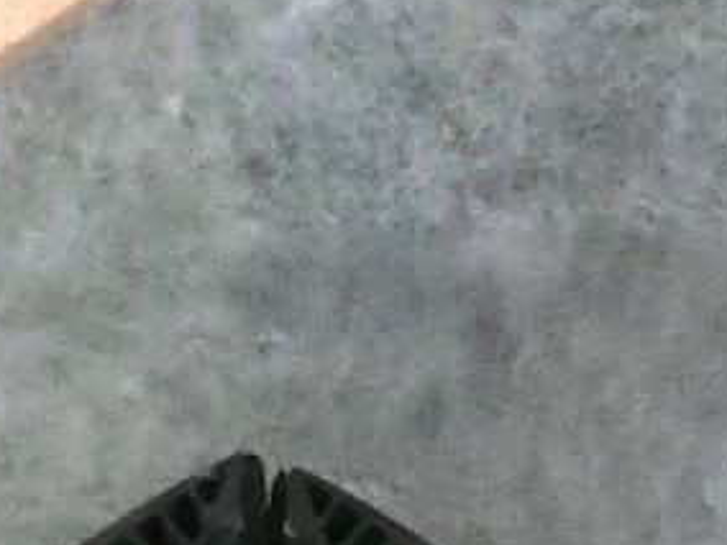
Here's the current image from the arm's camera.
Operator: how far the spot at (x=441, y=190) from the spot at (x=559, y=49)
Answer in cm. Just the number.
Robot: 2.4
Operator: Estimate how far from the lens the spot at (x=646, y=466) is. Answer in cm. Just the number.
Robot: 15.3
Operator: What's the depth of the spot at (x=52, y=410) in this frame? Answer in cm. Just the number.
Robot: 14.0
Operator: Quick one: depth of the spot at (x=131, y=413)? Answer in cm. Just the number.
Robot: 14.2
